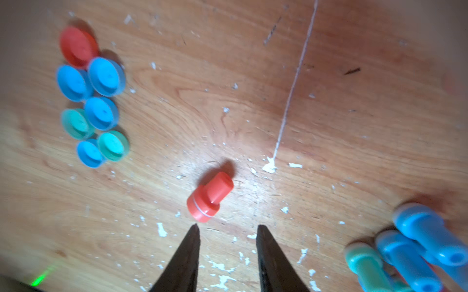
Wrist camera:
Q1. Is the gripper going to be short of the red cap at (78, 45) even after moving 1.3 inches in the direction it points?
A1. Yes.

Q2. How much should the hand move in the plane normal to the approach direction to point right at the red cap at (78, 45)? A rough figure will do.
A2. 12 centimeters to the left and 9 centimeters up.

